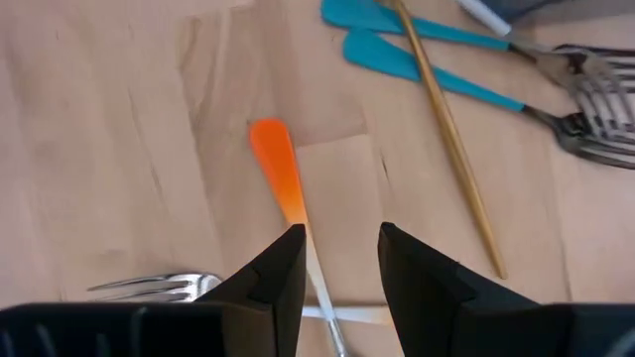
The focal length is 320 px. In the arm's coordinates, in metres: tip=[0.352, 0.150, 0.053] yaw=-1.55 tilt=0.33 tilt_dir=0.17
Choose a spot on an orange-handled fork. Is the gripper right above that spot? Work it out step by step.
Orange-handled fork: at (281, 183)
Going straight down, the gripper lands at: (341, 211)
Gap right in the picture ≈ -0.032 m
Gap up in the picture ≈ 0.015 m
Picture right, in the arm's axes = (cos(yaw), sin(yaw)) = (cos(-1.55), sin(-1.55)) = (0.021, -1.000)
Picture up, in the arm's axes = (-sin(yaw), cos(yaw)) = (1.000, 0.021)
Move = gap right · picture right + gap up · picture up = -0.032 · (0.021, -1.000) + 0.015 · (1.000, 0.021) = (0.014, 0.032) m
Target = tip + move = (0.352, 0.150) + (0.014, 0.032) = (0.366, 0.182) m
Distance to move = √(0.014² + 0.032²) = 0.035 m
Lined up (within 0.02 m)? 0.035 ≥ 0.02, so no
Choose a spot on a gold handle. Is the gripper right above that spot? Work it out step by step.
Gold handle: at (451, 139)
Going straight down, the gripper lands at: (341, 211)
Gap right in the picture ≈ 0.058 m
Gap up in the picture ≈ 0.039 m
Picture right, in the arm's axes = (cos(yaw), sin(yaw)) = (cos(-1.55), sin(-1.55)) = (0.021, -1.000)
Picture up, in the arm's axes = (-sin(yaw), cos(yaw)) = (1.000, 0.021)
Move = gap right · picture right + gap up · picture up = 0.058 · (0.021, -1.000) + 0.039 · (1.000, 0.021) = (0.040, -0.057) m
Target = tip + move = (0.352, 0.150) + (0.040, -0.057) = (0.392, 0.093) m
Distance to move = √(0.040² + (-0.057)²) = 0.070 m
Lined up (within 0.02 m)? 0.070 ≥ 0.02, so no
